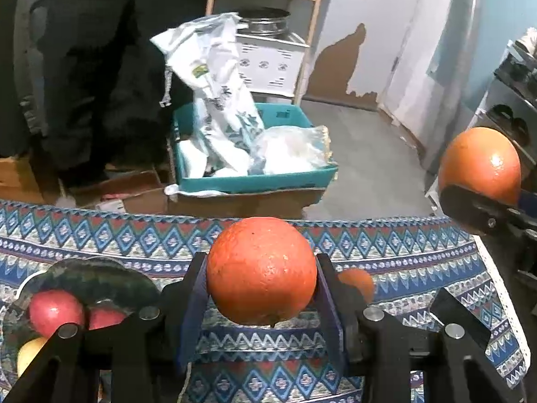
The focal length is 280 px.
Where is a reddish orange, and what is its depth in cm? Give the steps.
Position in the image: (262, 265)
Edge pixels: (207, 271), (316, 271)
Apparent span = 316 - 207 = 109 px
Physical span: about 4.1 cm
Depth = focal length * physical span / apparent span = 280 * 4.1 / 109 = 10.5 cm
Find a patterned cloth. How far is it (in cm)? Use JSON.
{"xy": [265, 402], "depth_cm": 24.8}
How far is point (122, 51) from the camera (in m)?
0.492
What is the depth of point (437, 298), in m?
0.403
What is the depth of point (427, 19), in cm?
132.8
